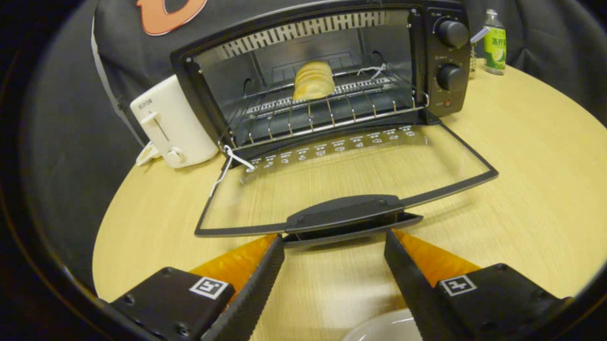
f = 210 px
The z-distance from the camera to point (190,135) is 28 cm.
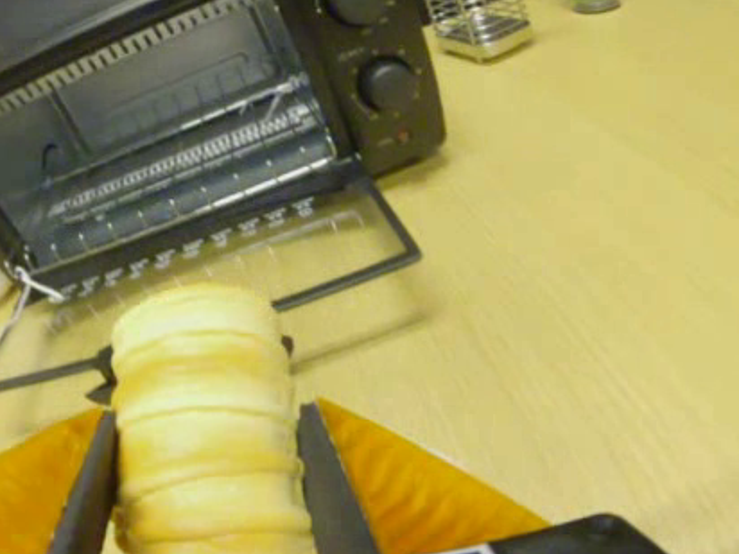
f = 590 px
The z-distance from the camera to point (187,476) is 12 cm.
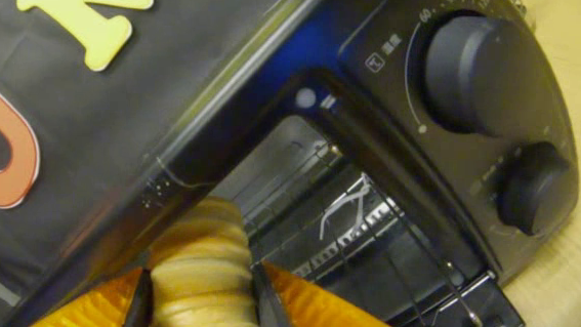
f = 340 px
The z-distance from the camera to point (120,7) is 45 cm.
